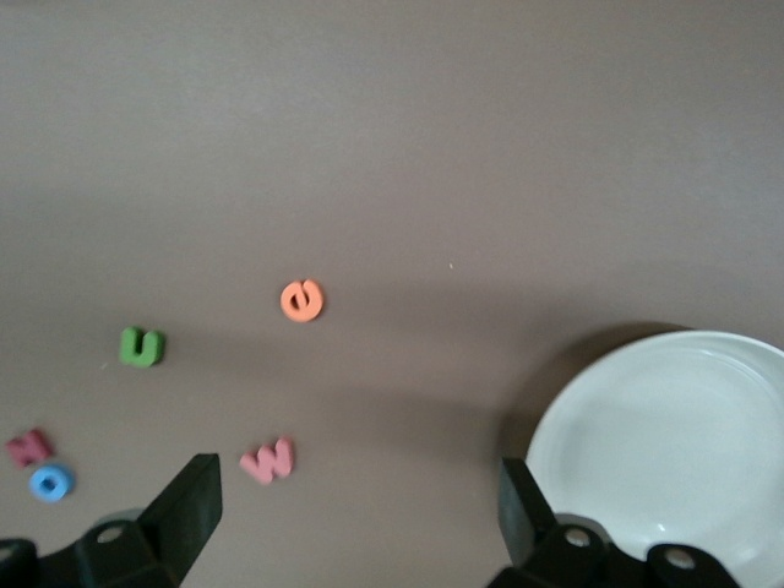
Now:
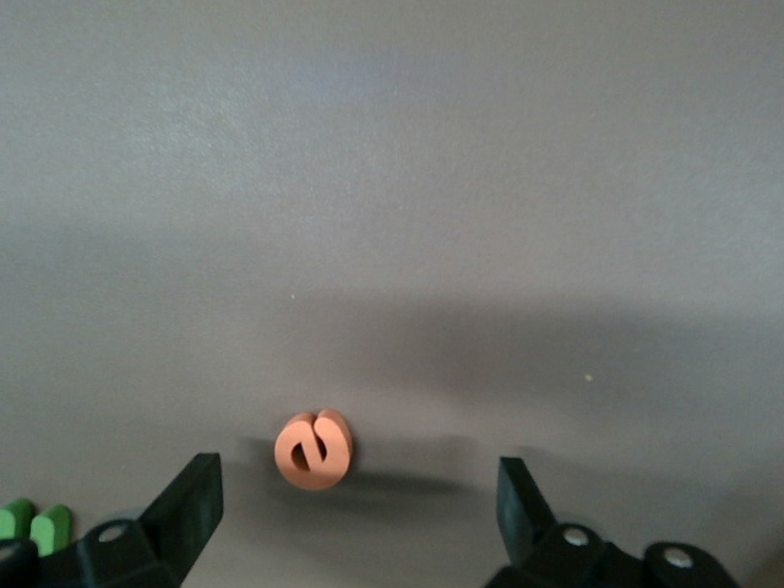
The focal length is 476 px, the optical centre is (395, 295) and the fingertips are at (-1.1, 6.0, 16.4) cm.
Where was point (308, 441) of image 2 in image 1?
[298, 294]
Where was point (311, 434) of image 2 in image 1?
[301, 290]
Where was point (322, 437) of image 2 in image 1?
[308, 292]
